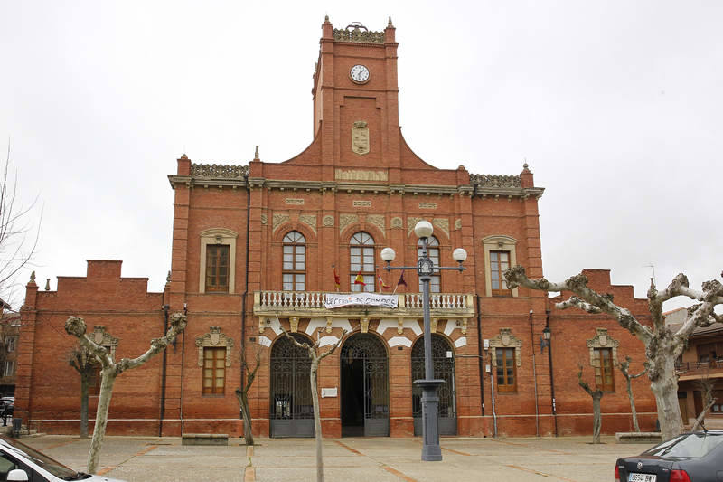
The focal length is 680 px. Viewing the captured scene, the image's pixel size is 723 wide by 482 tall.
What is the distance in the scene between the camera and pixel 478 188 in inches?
1256

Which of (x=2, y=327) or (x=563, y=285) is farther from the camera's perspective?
(x=2, y=327)

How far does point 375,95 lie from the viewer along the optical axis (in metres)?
32.4

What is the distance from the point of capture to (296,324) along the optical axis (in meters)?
28.8

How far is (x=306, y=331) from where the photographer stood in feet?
95.1

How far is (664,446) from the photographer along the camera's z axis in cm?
1085

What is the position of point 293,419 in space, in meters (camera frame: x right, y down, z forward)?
(-2.85, 7.45, 28.33)

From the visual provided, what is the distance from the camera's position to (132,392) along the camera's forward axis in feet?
92.1

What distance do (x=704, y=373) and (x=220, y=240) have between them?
33.7 metres

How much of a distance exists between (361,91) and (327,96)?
167 centimetres

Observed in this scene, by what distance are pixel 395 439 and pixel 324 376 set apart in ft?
13.0

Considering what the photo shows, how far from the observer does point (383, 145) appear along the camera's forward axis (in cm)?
3183

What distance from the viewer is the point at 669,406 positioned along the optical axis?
43.0 ft

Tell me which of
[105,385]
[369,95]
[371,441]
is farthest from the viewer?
[369,95]

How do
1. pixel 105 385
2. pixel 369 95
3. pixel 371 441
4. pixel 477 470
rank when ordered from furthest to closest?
pixel 369 95
pixel 371 441
pixel 477 470
pixel 105 385

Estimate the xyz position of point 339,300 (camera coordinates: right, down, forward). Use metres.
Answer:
(-0.94, 2.53, 28.69)

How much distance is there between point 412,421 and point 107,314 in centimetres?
1376

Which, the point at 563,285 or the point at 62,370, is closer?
the point at 563,285

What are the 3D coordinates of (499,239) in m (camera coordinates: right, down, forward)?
(6.45, -0.08, 31.70)

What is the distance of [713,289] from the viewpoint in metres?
14.0

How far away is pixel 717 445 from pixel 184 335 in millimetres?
22716

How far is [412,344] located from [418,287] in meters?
2.63
